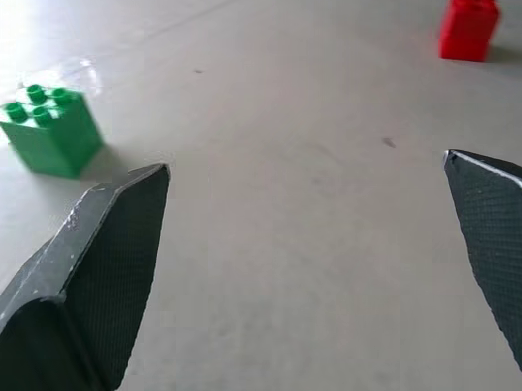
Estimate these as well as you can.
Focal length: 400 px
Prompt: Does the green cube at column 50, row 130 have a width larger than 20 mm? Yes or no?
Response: yes

